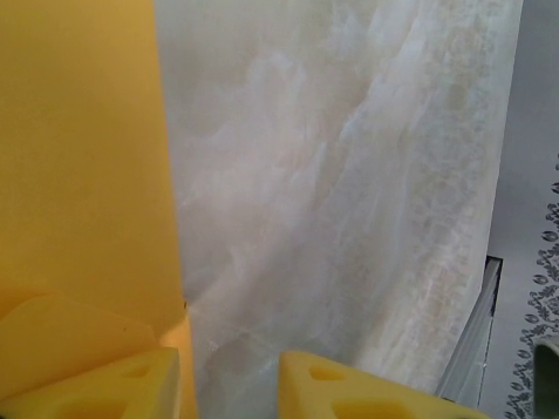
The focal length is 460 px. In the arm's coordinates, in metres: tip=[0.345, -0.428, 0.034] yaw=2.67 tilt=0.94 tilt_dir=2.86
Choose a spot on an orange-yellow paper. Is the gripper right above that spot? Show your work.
Orange-yellow paper: pixel (15, 171)
Going straight down, the gripper lands at: (180, 347)
Error right in the picture ≈ -0.031 m
Error up in the picture ≈ 0.046 m
Picture right, in the arm's axes = (cos(yaw), sin(yaw)) = (cos(2.67), sin(2.67)) = (-0.891, 0.454)
Picture up, in the arm's axes = (-sin(yaw), cos(yaw)) = (-0.454, -0.891)
Move = error right × picture right + error up × picture up = -0.031 × (-0.891, 0.454) + 0.046 × (-0.454, -0.891) = (0.007, -0.055) m
New position = tip + move = (0.345, -0.428) + (0.007, -0.055) = (0.352, -0.483) m
Distance to move = √(0.007² + (-0.055)²) = 0.055 m
Lined up (within 0.02 m)? 0.055 ≥ 0.02, so no
